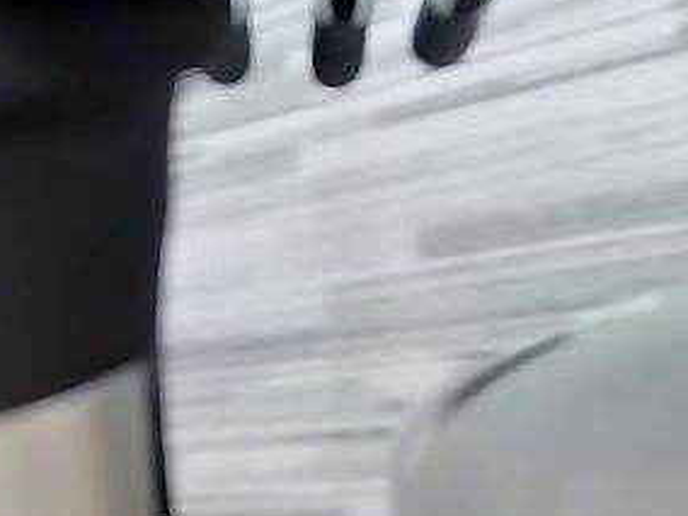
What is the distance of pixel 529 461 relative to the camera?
245 millimetres

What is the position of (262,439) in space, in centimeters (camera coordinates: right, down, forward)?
(-6.8, 15.0, 60.2)

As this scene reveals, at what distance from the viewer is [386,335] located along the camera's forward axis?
586mm

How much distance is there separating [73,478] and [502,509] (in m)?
0.209

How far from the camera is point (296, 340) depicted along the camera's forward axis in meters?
0.610

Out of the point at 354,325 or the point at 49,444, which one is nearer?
the point at 49,444

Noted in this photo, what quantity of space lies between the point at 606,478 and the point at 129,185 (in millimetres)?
207

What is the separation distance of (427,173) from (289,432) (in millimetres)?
237

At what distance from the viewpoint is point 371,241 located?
0.606 metres

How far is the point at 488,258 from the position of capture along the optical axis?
1.880ft

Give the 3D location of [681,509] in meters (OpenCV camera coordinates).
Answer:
(0.089, 0.068, 0.216)

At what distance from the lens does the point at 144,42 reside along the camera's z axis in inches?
2.00

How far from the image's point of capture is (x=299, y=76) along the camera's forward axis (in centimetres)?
66.4

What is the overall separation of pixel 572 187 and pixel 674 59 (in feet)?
0.367

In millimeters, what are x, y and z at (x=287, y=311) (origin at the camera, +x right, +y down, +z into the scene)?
(-49, 45, 618)

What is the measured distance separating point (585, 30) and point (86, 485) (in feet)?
1.947

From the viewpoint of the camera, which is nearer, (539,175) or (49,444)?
(49,444)

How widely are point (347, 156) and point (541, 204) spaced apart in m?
0.160

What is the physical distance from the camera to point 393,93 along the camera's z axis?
627 mm

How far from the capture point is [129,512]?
6.4cm

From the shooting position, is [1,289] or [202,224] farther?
[202,224]
